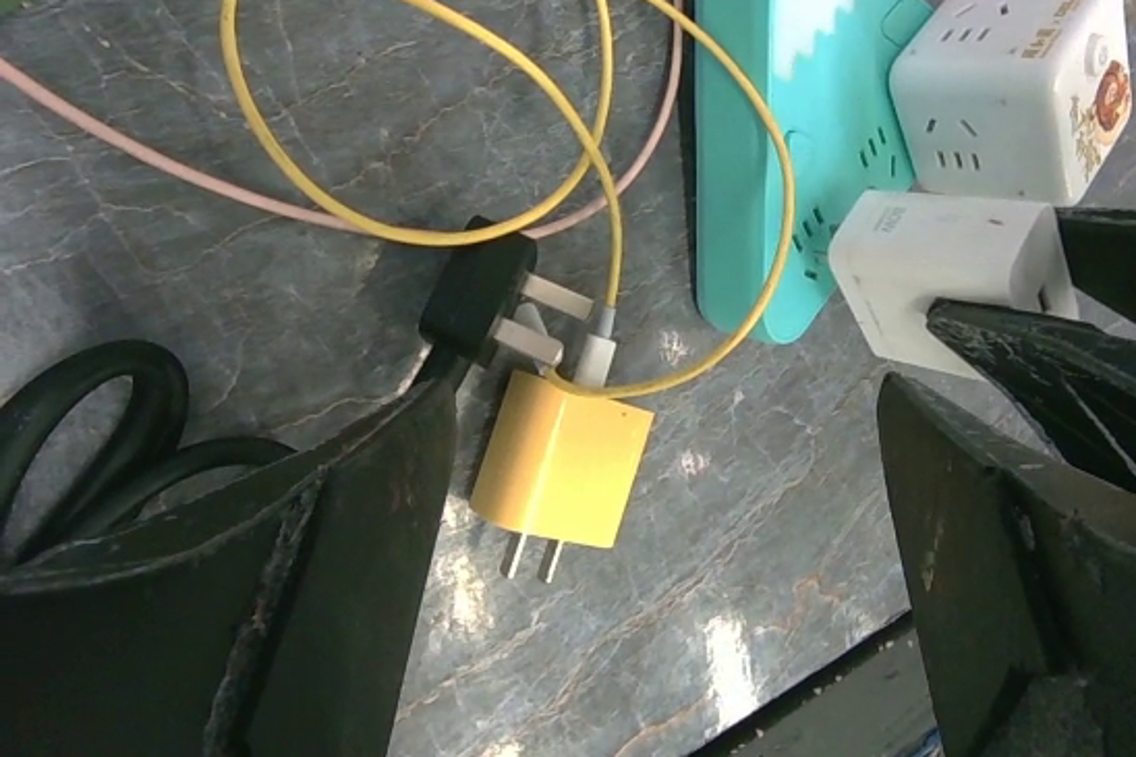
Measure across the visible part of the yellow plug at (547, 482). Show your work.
Actual size ≈ 4.3 cm
Endpoints: (484, 463), (625, 507)
Size in the image = √((625 − 484)² + (507 − 463)²) = 148 px
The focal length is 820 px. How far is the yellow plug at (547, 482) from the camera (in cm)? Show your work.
Depth = focal length × actual size ÷ size in the image = 820 × 4.3 ÷ 148 = 23.8 cm
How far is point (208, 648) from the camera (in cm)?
7.1
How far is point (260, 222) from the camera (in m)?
0.201
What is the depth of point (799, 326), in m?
0.270
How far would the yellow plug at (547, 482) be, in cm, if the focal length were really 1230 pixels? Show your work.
Depth = focal length × actual size ÷ size in the image = 1230 × 4.3 ÷ 148 = 35.7 cm
